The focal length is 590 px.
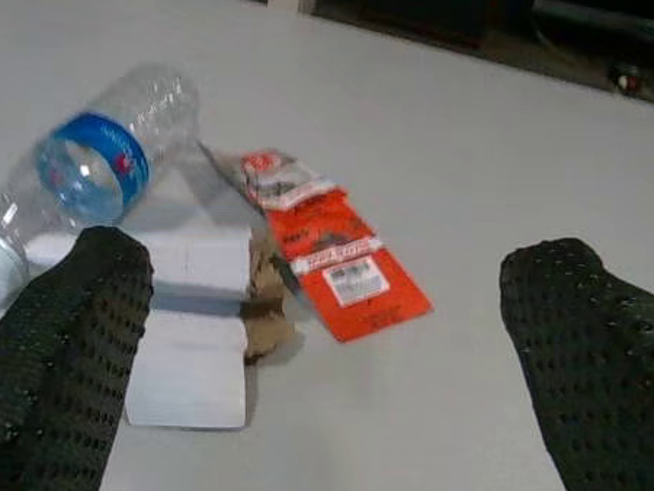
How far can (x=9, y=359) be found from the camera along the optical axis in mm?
61

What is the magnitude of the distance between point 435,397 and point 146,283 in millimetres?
174

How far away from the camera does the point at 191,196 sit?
1.077ft

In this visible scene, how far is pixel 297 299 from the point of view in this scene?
27.4 cm

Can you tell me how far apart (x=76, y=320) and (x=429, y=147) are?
0.38 m

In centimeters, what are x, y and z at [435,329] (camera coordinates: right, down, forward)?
(5.0, 3.8, 27.6)

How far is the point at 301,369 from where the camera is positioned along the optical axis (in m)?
0.24

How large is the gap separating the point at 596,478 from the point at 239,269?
0.18 meters

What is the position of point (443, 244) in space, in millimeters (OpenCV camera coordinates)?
(65, -1, 331)

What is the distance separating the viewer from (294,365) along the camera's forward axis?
243 mm

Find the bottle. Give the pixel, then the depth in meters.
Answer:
(83, 175), 0.254 meters

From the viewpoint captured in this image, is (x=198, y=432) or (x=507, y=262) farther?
(x=198, y=432)

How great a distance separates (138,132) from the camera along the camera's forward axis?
28.0 centimetres

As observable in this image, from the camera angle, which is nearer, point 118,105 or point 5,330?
point 5,330

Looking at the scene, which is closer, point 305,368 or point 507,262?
point 507,262

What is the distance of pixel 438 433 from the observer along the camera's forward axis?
0.756 ft

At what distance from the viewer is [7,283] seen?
226 millimetres

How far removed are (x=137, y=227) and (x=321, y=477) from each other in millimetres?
159
